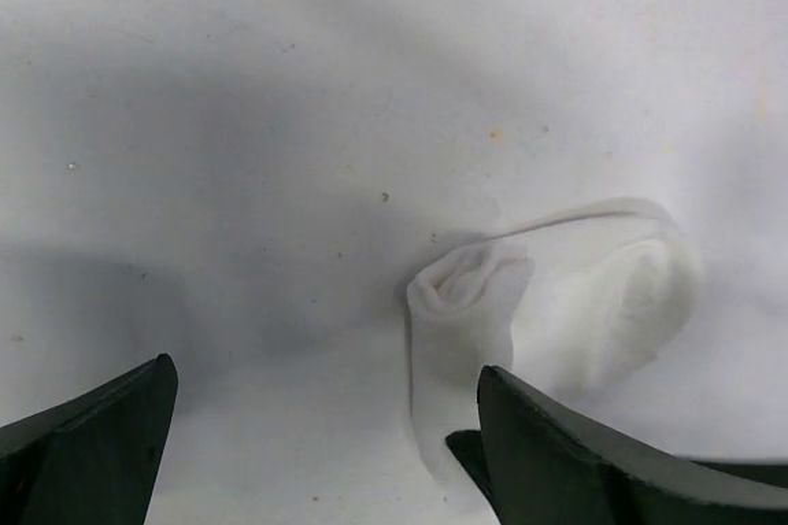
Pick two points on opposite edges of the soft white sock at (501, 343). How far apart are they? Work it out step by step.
Real size ≈ 14.2 cm
Opposite edges: (412, 415), (665, 213)
Apparent size = sqrt((665 - 412)^2 + (415 - 213)^2) = 324 px
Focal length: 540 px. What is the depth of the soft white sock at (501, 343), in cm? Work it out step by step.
Distance from the camera = focal length * real size / apparent size = 540 * 14.2 / 324 = 23.7 cm
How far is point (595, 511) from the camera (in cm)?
7.9
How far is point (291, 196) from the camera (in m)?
0.16
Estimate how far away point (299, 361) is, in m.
0.18
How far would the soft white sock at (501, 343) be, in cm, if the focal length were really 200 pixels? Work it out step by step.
Distance from the camera = focal length * real size / apparent size = 200 * 14.2 / 324 = 8.8 cm
